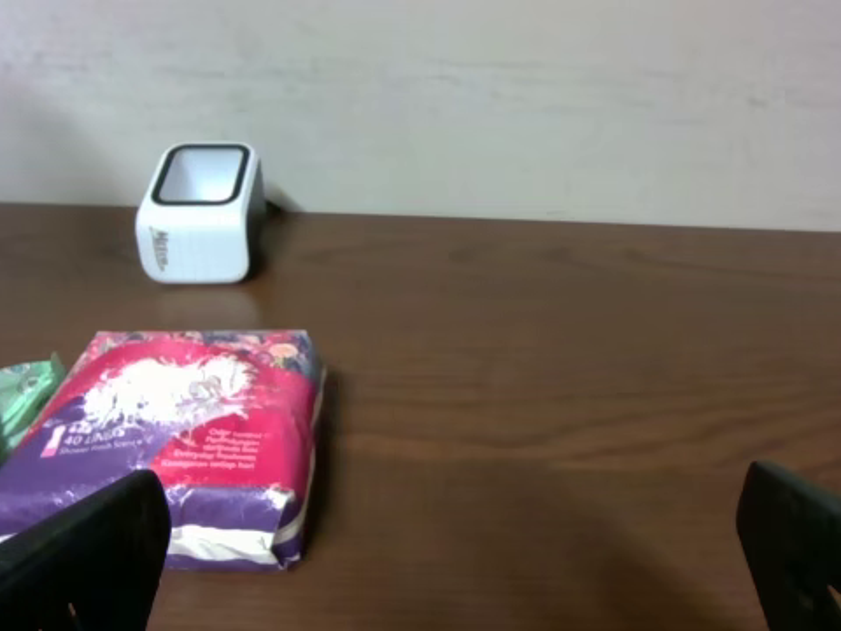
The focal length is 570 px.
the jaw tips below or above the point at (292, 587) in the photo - above
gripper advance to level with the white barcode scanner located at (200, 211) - 371 mm
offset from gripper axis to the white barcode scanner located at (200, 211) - left 196 mm and down 42 mm
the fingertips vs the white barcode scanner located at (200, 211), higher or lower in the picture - lower
